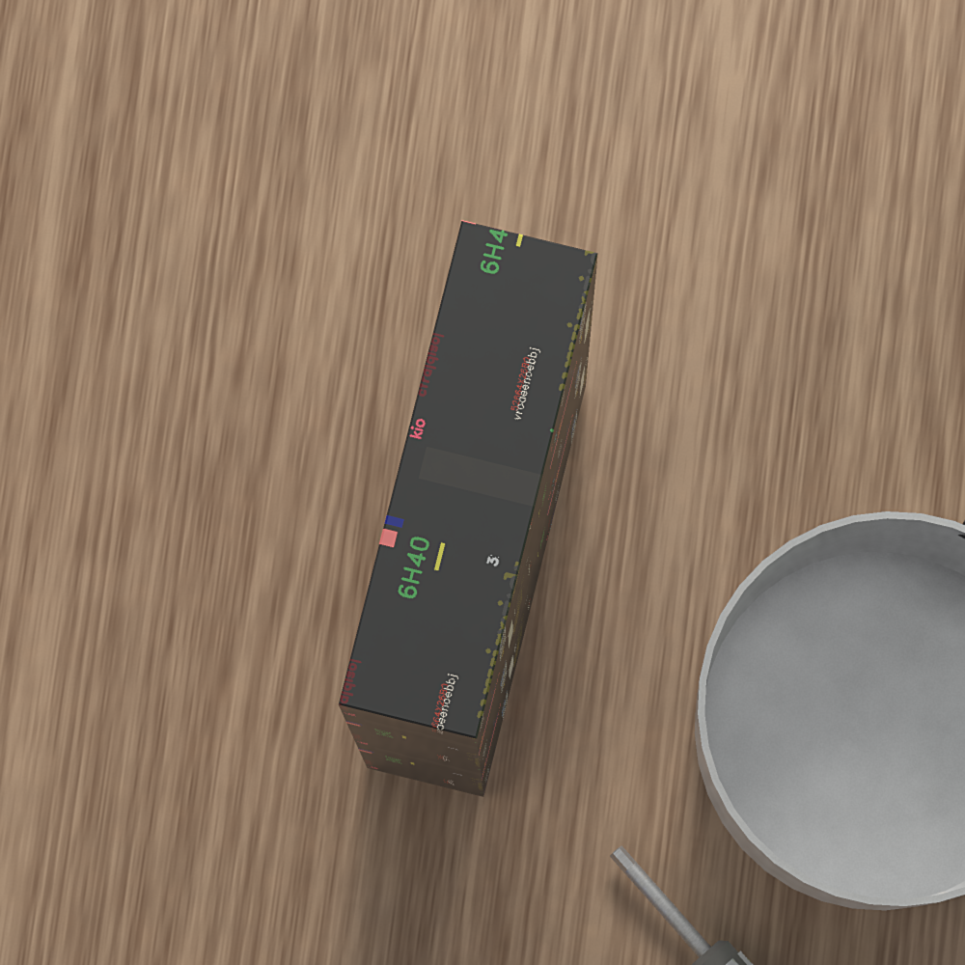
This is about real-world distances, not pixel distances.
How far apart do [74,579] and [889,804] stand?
38.2cm

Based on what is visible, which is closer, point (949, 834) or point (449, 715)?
point (449, 715)

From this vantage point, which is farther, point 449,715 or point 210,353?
point 210,353

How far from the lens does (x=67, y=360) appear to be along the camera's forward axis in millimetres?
1911

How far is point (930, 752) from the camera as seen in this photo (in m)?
1.877

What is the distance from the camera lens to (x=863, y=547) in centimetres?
187.6

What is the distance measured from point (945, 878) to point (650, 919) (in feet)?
0.437

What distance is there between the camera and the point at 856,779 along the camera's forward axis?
1.876 metres

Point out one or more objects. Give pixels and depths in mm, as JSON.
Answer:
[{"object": "box", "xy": [471, 509], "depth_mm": 1592}]

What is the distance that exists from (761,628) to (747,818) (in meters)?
0.086

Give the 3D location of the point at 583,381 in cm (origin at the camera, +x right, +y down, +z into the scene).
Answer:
(4.5, -4.5, 184.6)

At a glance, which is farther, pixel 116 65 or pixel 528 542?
pixel 116 65

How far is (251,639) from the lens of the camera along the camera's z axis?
189.2 cm

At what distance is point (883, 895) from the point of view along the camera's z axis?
1.868 meters

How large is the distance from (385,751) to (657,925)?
0.188 meters

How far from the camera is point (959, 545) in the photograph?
6.008 ft

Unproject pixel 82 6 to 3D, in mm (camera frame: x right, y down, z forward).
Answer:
(-186, -221, 1936)

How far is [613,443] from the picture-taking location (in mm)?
1903
